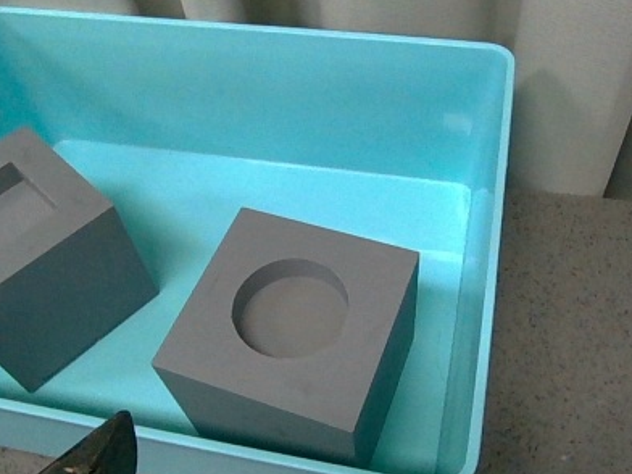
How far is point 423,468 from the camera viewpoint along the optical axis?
305 millimetres

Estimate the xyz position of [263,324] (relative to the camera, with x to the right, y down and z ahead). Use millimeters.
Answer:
(-23, 39, 281)

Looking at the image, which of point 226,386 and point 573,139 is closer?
point 226,386

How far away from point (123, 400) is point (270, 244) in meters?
0.127

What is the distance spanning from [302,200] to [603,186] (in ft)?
0.638

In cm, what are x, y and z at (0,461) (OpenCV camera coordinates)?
(-16.4, 11.7, 32.9)

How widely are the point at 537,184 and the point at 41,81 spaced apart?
0.333 metres

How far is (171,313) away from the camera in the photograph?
37.5 centimetres

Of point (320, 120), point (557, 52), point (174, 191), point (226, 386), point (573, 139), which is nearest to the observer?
point (226, 386)

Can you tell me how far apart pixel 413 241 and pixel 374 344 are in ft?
0.480

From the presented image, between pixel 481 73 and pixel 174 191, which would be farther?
pixel 174 191

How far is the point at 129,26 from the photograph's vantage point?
39.1 centimetres

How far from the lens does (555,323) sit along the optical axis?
35.1 cm

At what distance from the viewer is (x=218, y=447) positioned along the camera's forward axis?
8.62 inches

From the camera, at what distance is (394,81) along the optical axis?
37.4 cm

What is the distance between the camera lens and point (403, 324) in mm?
292

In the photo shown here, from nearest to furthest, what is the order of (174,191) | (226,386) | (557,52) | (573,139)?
(226,386), (557,52), (573,139), (174,191)

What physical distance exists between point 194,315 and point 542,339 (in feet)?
0.626

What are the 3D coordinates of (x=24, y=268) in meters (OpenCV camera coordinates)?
(-0.136, 0.015, 0.302)

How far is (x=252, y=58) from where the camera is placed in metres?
0.386

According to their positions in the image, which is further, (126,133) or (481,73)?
(126,133)

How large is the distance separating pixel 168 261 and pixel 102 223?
0.270ft

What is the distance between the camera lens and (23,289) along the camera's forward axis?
0.308 metres
